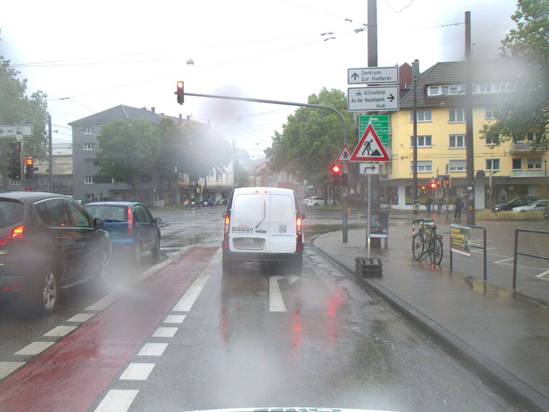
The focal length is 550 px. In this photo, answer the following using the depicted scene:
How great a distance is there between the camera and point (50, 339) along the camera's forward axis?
6198 mm

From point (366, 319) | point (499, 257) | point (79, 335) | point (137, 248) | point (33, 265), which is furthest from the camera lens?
point (499, 257)

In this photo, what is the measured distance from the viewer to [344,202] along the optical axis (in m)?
11.3

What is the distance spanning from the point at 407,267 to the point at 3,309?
7.42 metres

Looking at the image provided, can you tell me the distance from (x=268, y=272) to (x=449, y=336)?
18.6 ft

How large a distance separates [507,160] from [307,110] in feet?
162

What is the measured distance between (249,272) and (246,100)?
12.2 m

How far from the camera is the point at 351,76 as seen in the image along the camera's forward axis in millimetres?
18999

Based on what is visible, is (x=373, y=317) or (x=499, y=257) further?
(x=499, y=257)

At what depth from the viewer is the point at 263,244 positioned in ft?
37.2

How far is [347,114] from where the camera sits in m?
19.2

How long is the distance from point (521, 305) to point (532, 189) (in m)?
59.2

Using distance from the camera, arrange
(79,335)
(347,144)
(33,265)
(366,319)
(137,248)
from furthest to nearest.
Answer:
(347,144)
(137,248)
(366,319)
(33,265)
(79,335)

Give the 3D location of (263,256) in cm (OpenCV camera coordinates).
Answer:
(-22, 99, 1134)

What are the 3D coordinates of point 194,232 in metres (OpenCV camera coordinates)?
(-1.62, 0.52, 11.22)

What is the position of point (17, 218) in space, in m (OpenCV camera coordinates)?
(-3.20, 0.15, 6.86)

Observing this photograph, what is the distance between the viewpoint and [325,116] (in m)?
19.2

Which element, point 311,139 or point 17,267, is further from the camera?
point 311,139

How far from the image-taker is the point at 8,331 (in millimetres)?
6668

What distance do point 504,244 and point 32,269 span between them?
20446mm

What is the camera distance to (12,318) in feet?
21.7

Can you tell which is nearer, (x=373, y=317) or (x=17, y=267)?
(x=17, y=267)

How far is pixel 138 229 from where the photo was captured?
12984mm
